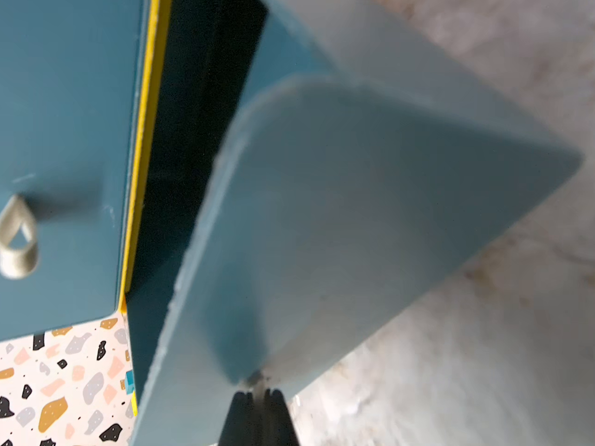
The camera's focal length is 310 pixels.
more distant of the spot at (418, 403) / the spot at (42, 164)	The spot at (418, 403)
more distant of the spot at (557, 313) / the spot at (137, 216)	The spot at (137, 216)
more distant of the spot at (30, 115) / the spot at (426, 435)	The spot at (426, 435)
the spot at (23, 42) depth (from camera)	7cm
